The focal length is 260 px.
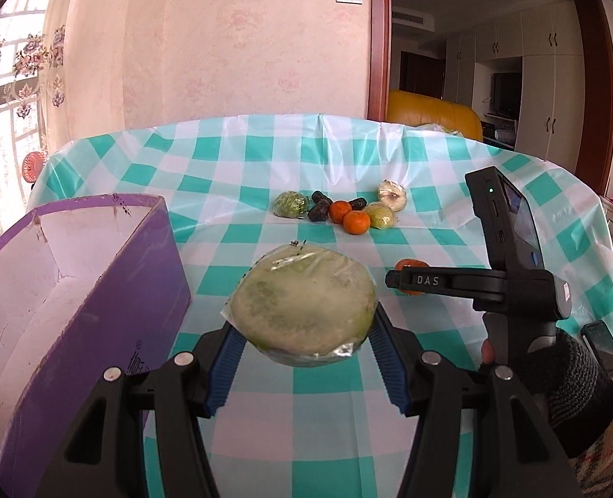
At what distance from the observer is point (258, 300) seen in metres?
0.100

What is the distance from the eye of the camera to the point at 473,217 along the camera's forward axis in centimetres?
40.4

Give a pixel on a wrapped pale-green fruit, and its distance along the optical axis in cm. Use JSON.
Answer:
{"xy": [302, 299], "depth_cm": 10.0}

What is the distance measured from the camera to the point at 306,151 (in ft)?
1.631

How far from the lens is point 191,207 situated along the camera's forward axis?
1.296 feet

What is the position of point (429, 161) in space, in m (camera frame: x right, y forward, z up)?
(0.263, 0.488, 0.187)

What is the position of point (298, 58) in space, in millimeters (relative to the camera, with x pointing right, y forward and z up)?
(-30, 703, 640)

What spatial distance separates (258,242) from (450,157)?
44.7 cm

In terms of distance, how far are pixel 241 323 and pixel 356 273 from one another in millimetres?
54

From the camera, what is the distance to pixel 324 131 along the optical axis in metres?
0.492

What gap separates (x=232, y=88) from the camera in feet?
2.530

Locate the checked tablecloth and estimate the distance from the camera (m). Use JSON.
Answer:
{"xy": [436, 157], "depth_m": 0.488}

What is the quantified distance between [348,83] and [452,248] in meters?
0.673

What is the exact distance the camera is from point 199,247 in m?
0.359

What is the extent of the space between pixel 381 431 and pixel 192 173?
495 mm

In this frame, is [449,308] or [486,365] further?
[449,308]

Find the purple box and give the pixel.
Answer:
(78, 304)

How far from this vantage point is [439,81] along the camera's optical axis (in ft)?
10.906

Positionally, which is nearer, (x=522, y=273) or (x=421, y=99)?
(x=522, y=273)
